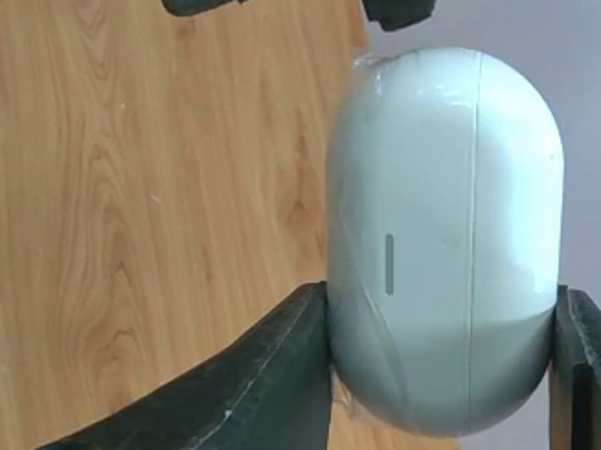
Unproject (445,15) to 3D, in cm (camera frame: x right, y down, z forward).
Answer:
(14.1, -20.2, 74.8)

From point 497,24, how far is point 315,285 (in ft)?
2.048

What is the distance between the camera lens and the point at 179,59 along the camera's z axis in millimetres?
601

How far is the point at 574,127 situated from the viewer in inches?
25.93

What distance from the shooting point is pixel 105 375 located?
48.4cm

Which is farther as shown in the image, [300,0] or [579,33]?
[300,0]

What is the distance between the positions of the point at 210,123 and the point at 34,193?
15.7cm

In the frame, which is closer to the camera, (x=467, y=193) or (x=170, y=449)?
(x=170, y=449)

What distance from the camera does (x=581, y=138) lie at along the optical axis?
653 mm

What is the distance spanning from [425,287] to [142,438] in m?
0.053

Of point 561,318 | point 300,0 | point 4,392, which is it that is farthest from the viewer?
point 300,0

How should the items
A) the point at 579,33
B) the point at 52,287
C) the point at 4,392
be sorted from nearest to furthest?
the point at 4,392, the point at 52,287, the point at 579,33

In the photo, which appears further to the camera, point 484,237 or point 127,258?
point 127,258

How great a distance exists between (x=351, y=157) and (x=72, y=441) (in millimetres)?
59

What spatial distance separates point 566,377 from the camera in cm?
10.1

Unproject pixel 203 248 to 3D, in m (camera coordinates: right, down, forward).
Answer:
(-0.063, 0.016, 0.566)

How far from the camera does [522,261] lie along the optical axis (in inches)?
4.74

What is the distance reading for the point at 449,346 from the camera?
0.124 metres

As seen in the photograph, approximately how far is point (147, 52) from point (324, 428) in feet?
1.562

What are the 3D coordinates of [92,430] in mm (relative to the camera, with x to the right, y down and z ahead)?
(-21, 22, 89)

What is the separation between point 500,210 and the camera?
11.9 centimetres

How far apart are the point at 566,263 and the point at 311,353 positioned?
1.878ft

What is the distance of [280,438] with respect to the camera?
0.115 meters
